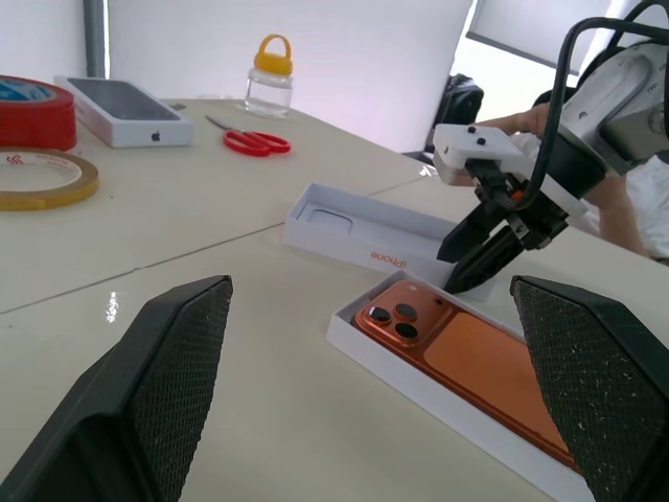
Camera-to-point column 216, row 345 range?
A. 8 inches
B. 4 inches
B. 4 inches
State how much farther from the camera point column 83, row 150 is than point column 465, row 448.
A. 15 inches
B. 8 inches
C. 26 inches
B. 8 inches
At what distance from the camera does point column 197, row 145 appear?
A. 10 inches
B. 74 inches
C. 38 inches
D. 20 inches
D. 20 inches
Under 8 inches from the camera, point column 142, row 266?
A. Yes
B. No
B. No
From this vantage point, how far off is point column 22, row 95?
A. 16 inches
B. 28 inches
A. 16 inches
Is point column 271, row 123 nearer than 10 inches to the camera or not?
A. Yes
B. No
B. No
